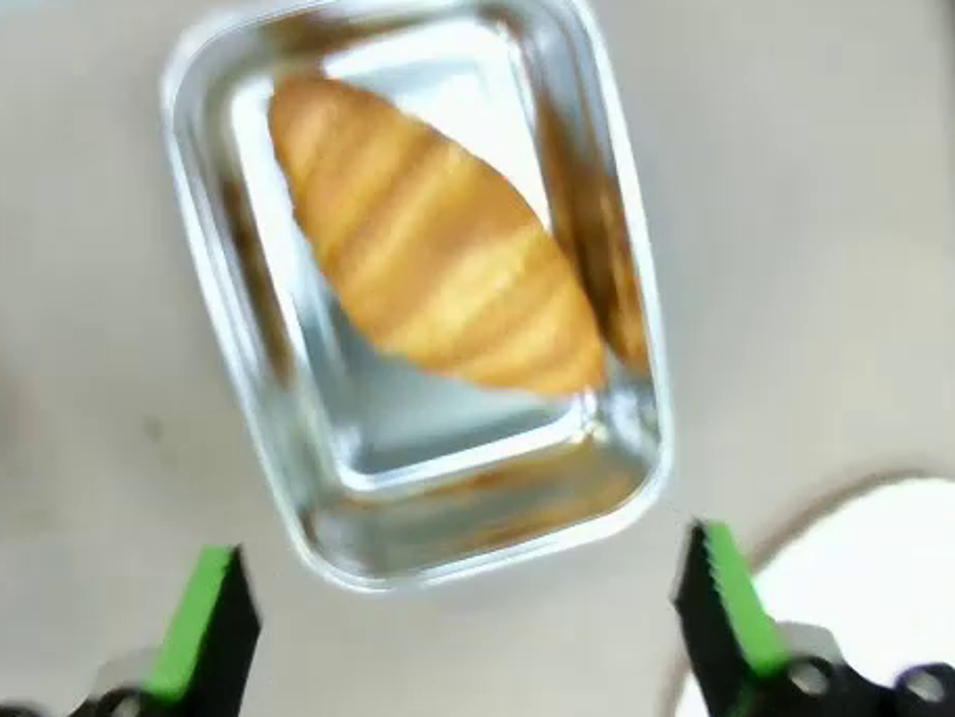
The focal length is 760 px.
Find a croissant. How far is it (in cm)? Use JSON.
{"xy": [446, 270], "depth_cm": 22.5}
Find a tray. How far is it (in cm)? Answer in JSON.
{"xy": [410, 477], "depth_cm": 28.8}
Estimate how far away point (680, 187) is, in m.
0.28
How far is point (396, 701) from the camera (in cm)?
31.7
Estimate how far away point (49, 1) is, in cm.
23.6
